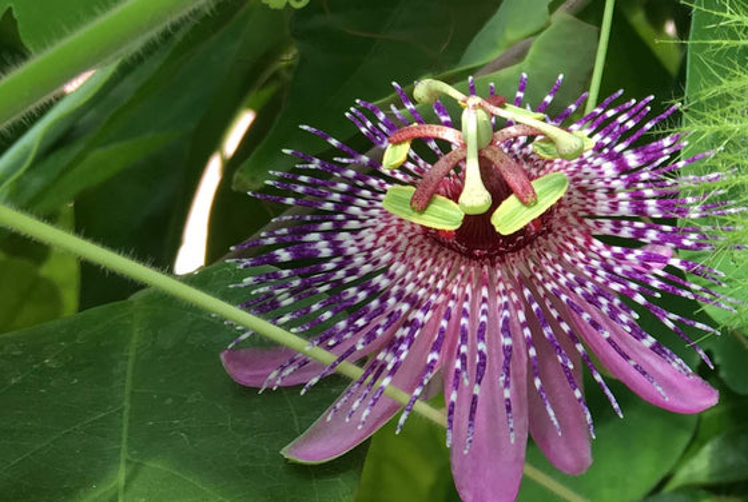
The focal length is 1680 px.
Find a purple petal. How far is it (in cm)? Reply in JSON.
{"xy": [351, 429], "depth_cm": 22.4}
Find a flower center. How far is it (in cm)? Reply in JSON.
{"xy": [481, 176], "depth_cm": 23.3}
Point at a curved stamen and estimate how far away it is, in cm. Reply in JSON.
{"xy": [436, 178], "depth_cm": 22.6}
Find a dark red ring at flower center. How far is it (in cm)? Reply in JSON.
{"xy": [481, 224], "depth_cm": 23.4}
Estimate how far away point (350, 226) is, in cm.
23.6
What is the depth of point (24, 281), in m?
0.299
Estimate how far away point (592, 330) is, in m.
0.225
